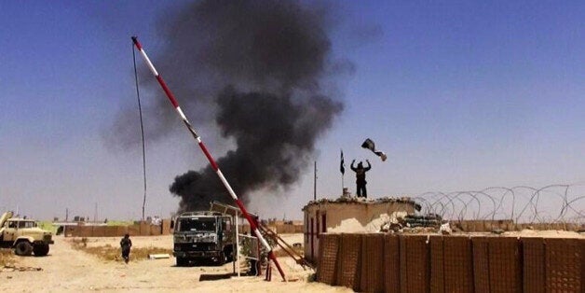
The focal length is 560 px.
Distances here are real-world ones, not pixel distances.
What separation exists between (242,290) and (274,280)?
6.52ft

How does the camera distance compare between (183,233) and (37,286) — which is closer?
(37,286)

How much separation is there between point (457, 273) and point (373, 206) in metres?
10.5

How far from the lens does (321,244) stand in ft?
49.8

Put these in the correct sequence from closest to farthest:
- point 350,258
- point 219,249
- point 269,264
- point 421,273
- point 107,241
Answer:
point 421,273, point 350,258, point 269,264, point 219,249, point 107,241

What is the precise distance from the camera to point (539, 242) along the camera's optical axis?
8.89m

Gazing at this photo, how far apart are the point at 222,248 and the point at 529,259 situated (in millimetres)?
19476

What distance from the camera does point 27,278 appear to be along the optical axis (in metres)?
20.9

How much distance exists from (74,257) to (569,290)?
104ft

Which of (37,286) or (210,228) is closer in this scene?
(37,286)

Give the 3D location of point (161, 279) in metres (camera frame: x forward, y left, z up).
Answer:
(20.27, 4.70, -4.77)

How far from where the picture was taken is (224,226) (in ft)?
91.6

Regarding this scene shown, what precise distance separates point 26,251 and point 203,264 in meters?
12.8

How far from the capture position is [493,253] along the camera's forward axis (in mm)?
9656

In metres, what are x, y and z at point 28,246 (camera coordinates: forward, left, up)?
(33.53, 15.69, -5.95)

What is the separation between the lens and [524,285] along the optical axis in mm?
9008

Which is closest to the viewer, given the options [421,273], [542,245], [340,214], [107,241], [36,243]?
[542,245]

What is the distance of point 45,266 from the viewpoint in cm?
2714

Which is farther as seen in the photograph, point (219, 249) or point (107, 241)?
point (107, 241)

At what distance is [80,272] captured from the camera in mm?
23438

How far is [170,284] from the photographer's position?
18.6m

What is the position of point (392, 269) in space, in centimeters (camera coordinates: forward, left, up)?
(1224, -217, -266)

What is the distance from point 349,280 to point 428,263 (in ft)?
9.81
